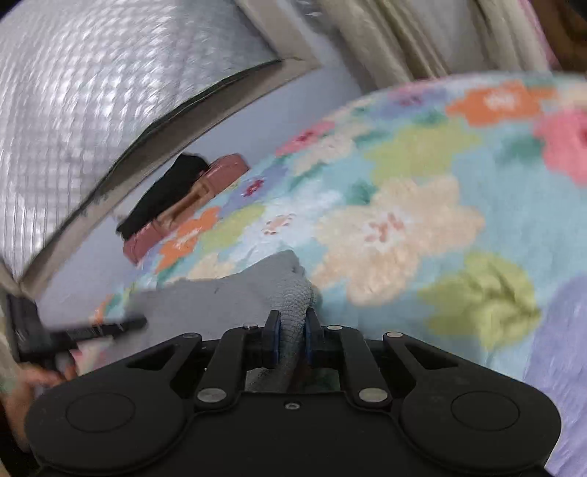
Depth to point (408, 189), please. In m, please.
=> 0.211 metres
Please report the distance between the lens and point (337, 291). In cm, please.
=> 17.4 centimetres
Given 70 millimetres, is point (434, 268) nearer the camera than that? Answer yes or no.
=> no
